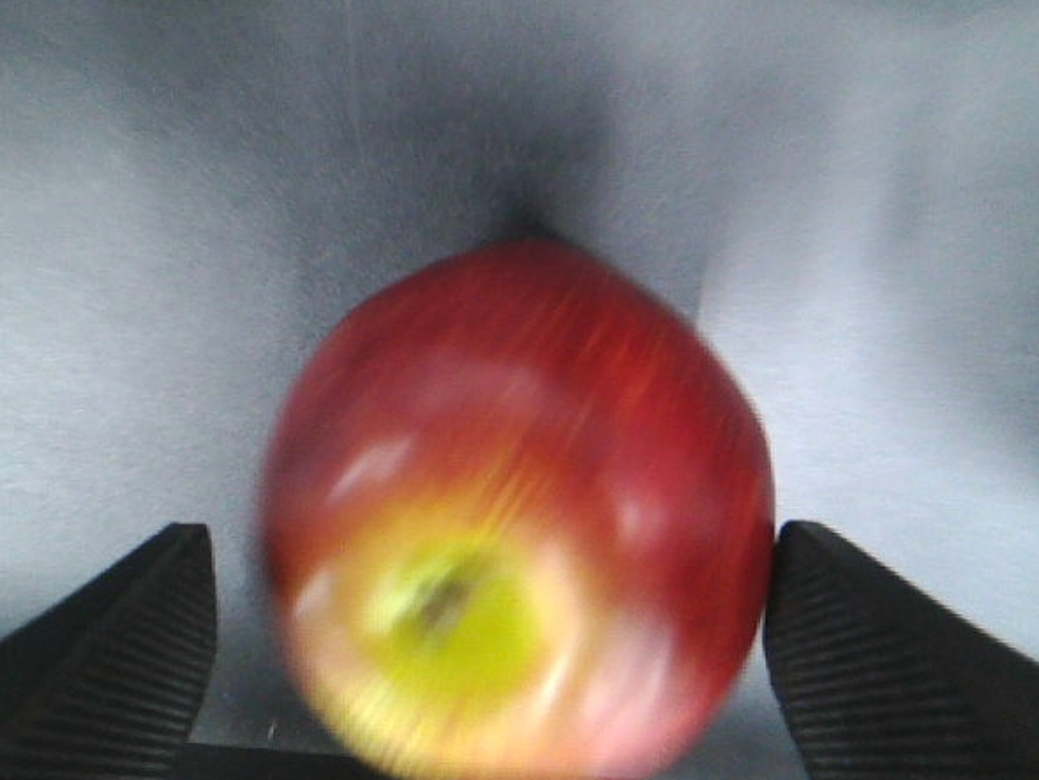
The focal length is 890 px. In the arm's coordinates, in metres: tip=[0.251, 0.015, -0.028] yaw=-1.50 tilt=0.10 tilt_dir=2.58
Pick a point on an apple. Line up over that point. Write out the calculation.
Apple: at (519, 480)
Going straight down, the gripper lands at: (493, 602)
Offset right in the picture ≈ 0.003 m
Offset up in the picture ≈ 0.026 m
Picture right, in the arm's axes = (cos(yaw), sin(yaw)) = (cos(-1.50), sin(-1.50)) = (0.071, -0.997)
Picture up, in the arm's axes = (-sin(yaw), cos(yaw)) = (0.997, 0.071)
Move = offset right * picture right + offset up * picture up = 0.003 * (0.071, -0.997) + 0.026 * (0.997, 0.071) = (0.026, -0.001) m
New position = tip + move = (0.251, 0.015) + (0.026, -0.001) = (0.277, 0.014) m
Distance to move = sqrt(0.026^2 + (-0.001)^2) = 0.026 m
Lined up before moving (within 0.02 m)? 0.026 >= 0.02, so no
